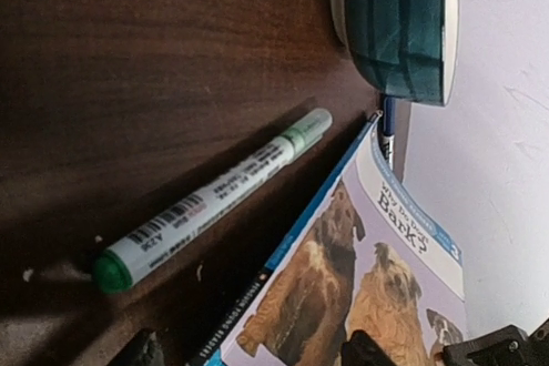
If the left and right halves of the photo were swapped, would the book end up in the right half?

No.

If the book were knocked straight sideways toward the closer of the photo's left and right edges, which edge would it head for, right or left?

Right.

